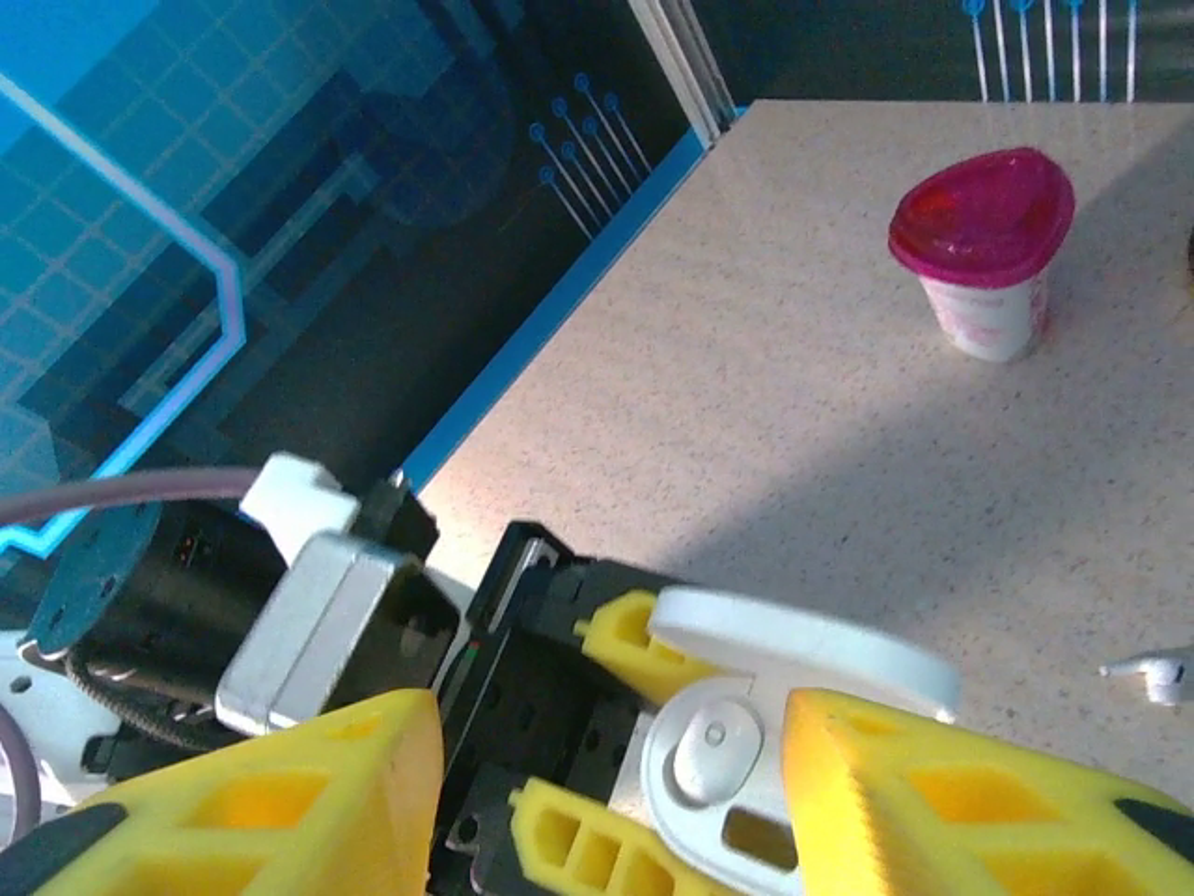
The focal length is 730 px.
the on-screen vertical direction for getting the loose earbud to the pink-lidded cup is up
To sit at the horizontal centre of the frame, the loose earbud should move left.
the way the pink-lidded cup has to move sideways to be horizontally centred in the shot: left.
